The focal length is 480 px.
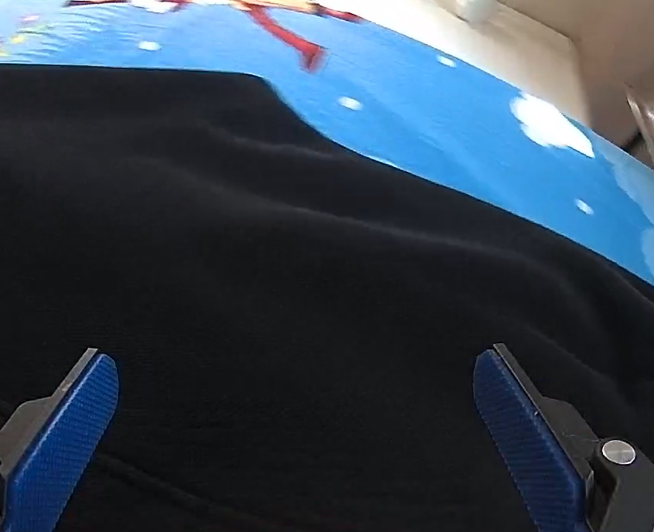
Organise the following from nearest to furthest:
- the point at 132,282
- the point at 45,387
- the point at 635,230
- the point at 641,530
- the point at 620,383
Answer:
1. the point at 641,530
2. the point at 45,387
3. the point at 132,282
4. the point at 620,383
5. the point at 635,230

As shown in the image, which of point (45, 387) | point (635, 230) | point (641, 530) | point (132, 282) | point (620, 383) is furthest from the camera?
point (635, 230)

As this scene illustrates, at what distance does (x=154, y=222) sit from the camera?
0.222 meters

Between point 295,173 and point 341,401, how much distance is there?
126 millimetres

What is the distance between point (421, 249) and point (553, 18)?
706 millimetres

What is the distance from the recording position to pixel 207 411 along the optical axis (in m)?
0.182

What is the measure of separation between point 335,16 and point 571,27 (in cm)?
52.5

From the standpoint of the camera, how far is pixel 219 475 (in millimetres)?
171

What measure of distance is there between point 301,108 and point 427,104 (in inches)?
4.46

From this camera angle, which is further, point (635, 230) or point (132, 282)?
point (635, 230)

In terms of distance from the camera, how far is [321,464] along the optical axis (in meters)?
0.180

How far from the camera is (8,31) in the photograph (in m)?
0.319

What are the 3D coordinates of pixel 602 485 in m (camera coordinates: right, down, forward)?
(0.048, 0.039, 0.066)

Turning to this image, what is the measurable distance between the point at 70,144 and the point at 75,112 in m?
0.031

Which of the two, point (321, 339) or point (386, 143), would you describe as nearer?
point (321, 339)

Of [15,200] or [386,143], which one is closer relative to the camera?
[15,200]

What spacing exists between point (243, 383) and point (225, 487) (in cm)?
4.4

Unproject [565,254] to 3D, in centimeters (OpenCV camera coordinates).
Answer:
(14.7, -0.5, 26.9)

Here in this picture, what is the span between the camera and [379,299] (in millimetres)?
229

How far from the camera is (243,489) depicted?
0.170 metres

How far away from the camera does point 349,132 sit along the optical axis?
1.080ft

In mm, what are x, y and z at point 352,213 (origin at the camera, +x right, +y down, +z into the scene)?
(14, -28, 253)

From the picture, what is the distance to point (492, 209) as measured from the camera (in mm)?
277
